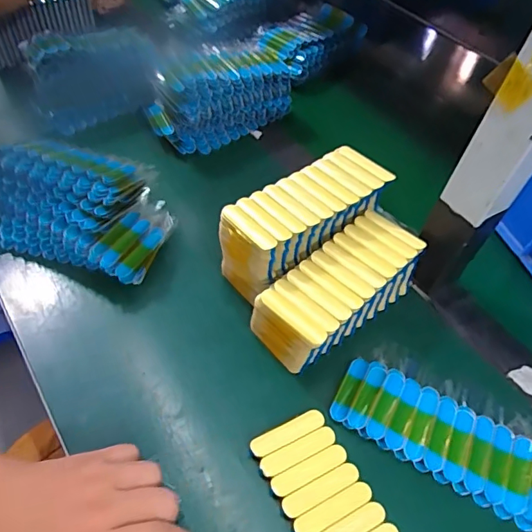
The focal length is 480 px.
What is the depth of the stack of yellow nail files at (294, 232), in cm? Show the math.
Endpoints: (224, 276), (373, 161)
Actual size ~ 17.9 cm
Size in pixels = sqrt((373 - 224)**2 + (276 - 161)**2) = 188 px
Distance = focal length * actual size / size in pixels = 480 * 17.9 / 188 = 45.7 cm
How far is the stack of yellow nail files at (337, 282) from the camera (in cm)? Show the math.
Endpoints: (265, 346), (410, 232)
Actual size ~ 16.4 cm
Size in pixels = sqrt((410 - 265)**2 + (346 - 232)**2) = 184 px
Distance = focal length * actual size / size in pixels = 480 * 16.4 / 184 = 42.8 cm
